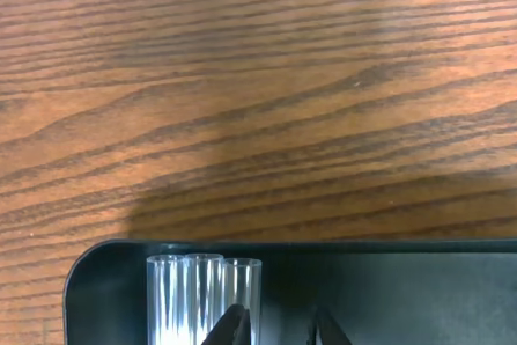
(1) So if I just push forward from here, do I pass within 40 mm of the tray seen at (496, 328)? Format: JSON
Solution: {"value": false}
(2) Find the depth of the tray seen at (496, 328). Answer in millimeters. Format: JSON
Solution: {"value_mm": 145}
